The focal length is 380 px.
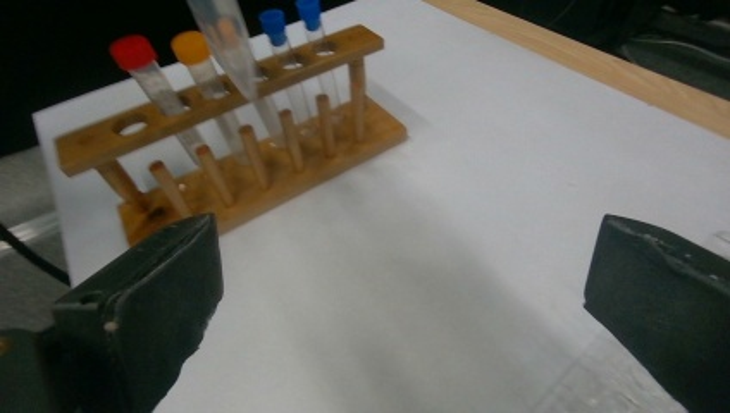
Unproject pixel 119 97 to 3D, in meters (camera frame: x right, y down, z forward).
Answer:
(-0.277, -0.123, 0.420)

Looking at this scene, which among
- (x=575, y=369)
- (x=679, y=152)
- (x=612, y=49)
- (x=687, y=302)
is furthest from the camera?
(x=612, y=49)

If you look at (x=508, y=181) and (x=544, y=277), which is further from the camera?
(x=508, y=181)

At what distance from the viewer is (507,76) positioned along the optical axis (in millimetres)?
405

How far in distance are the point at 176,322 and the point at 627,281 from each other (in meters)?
0.086

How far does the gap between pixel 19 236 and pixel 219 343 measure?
129.3 centimetres

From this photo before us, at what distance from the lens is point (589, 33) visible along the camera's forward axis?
4.575 ft

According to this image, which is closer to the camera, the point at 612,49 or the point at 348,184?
the point at 348,184

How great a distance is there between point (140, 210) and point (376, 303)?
19.2 cm

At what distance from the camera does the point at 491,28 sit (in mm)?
513

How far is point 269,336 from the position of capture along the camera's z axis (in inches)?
9.20

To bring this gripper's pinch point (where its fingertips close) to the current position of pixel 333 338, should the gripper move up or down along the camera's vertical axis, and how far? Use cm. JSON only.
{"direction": "down", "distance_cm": 7.5}

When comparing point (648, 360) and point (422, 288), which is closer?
point (648, 360)

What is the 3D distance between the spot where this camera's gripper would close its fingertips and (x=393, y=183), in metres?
0.202

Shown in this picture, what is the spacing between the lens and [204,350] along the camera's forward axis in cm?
23.0

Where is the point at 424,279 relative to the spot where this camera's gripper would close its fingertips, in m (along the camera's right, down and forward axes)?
(0.032, 0.043, 0.141)

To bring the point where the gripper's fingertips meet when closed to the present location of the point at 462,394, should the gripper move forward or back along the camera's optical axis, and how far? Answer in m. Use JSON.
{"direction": "forward", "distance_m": 0.093}

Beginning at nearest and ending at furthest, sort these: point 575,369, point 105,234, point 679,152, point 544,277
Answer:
point 575,369
point 544,277
point 105,234
point 679,152

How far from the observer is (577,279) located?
0.809 ft

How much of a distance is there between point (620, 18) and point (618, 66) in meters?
1.239

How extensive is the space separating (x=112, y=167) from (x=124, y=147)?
0.096 feet

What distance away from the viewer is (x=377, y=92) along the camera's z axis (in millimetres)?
399

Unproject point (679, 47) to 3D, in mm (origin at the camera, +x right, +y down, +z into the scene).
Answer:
(1305, -659, 1543)

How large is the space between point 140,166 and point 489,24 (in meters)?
0.474

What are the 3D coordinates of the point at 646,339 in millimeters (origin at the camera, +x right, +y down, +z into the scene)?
(53, 25, 70)

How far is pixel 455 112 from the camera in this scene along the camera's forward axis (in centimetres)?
36.9

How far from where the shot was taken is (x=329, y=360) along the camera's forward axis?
22.2cm
